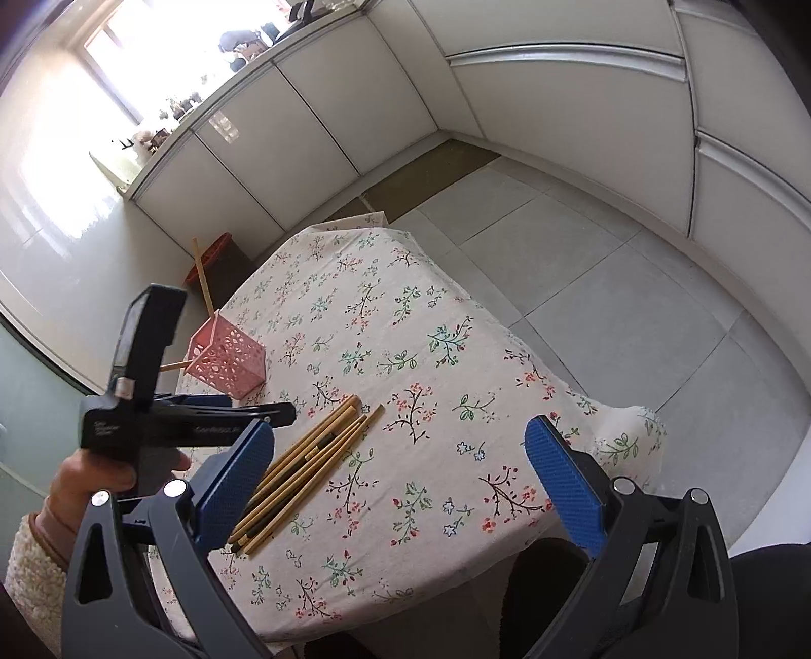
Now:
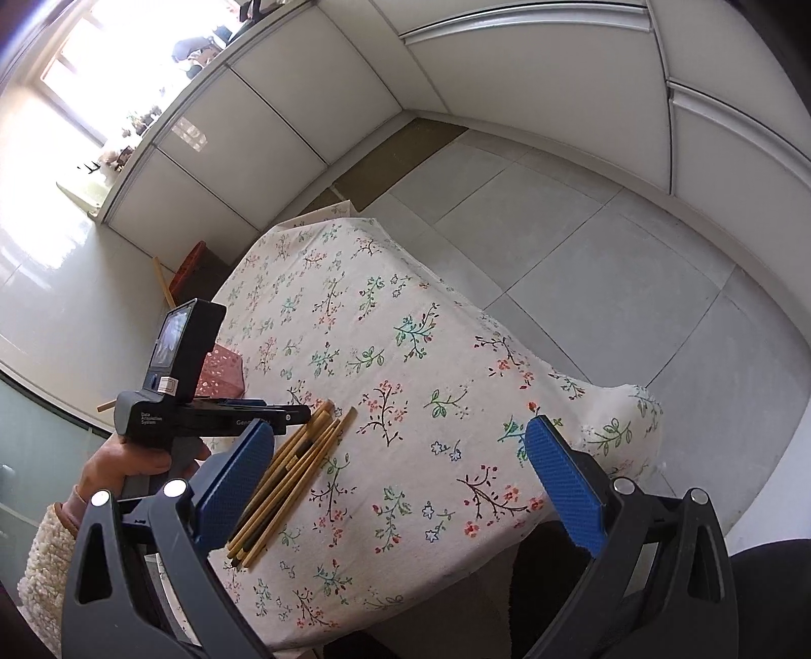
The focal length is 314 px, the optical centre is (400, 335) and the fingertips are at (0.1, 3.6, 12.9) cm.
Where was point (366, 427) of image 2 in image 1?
[393, 425]
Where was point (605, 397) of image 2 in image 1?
[616, 415]
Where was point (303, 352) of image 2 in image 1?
[333, 350]
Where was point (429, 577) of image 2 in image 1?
[442, 571]
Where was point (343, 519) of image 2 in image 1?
[361, 511]
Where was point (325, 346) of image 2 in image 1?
[356, 346]
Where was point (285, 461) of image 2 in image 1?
[305, 451]
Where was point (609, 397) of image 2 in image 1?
[619, 415]
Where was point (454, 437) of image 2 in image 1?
[480, 439]
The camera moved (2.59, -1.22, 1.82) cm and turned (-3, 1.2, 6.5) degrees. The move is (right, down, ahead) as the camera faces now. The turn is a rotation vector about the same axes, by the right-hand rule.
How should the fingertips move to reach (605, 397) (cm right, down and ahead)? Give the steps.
Same point in image 1: (616, 415)
Lens distortion: noticeable, but triangulation still works here
Corrected for the turn = (616, 415) rotated by (3, -1.2, -6.5) degrees = (611, 373)
Disparity in y = 373 − 397 = -24 px
Pixels from centre = 373 − 335 = 38 px
Depth = (focal length × move down − pixels from centre × move ahead) ÷ disparity = (314 × (-1.22) − 38 × 1.82) ÷ (-24) = (-383.08 − 69.16) ÷ (-24) = -452.24 ÷ (-24) = 18.8 cm
Right of the camera ≈ 14.9 cm
Down from the camera ≈ 4.5 cm
Offset = (right, down, depth) − fingertips = (14.9, 4.5, 18.8) − (0.1, 3.6, 12.9) = (14.8, 0.9, 5.9) cm
Between the fingers? no
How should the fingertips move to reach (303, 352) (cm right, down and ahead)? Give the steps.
Same point in image 1: (333, 350)
Lens distortion: too large to triangulate
Depth ≈ 35.3 cm
Right of the camera ≈ -11.2 cm
Down from the camera ≈ 2.0 cm
Offset = (right, down, depth) − fingertips = (-11.2, 2.0, 35.3) − (0.1, 3.6, 12.9) = (-11.3, -1.6, 22.4) cm
Between the fingers? no
